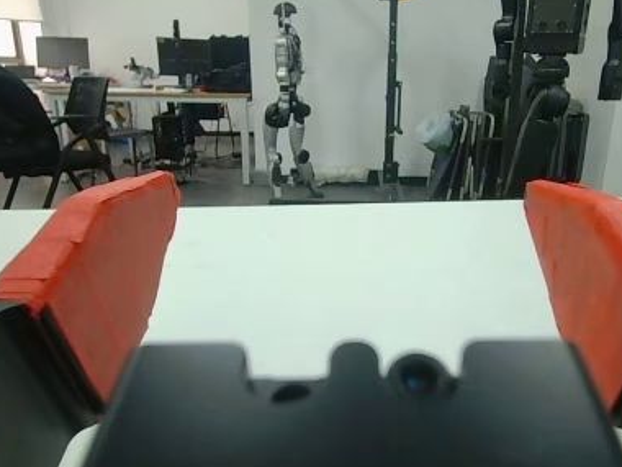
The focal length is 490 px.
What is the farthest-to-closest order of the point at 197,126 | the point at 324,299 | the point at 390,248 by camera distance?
the point at 197,126 → the point at 390,248 → the point at 324,299

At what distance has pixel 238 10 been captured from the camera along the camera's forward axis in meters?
4.365

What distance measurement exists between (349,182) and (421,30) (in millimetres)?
1176

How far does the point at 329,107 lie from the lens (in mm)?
3575

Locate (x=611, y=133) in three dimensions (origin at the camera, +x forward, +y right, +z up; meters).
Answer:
(2.438, 1.561, 0.521)

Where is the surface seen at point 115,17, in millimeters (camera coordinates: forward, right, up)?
(4556, -1732, 1927)

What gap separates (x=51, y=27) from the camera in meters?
4.678

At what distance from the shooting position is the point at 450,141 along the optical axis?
3.159 meters

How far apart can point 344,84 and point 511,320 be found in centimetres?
333.4

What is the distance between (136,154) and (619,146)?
3637 mm

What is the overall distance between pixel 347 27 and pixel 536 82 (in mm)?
1811

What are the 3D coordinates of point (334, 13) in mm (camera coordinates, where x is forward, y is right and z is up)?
(3371, 166, 1502)

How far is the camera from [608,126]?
8.001 feet

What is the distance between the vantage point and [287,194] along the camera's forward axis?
3.731 m

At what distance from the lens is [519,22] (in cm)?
191.2

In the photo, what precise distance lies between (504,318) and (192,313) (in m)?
0.243

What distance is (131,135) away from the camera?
14.033 ft

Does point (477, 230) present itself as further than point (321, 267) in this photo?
Yes

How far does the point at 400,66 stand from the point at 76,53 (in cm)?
277.4

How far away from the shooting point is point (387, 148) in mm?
3423

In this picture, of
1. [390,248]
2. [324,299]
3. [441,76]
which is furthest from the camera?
[441,76]

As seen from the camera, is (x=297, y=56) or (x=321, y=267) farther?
(x=297, y=56)

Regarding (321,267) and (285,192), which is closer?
(321,267)
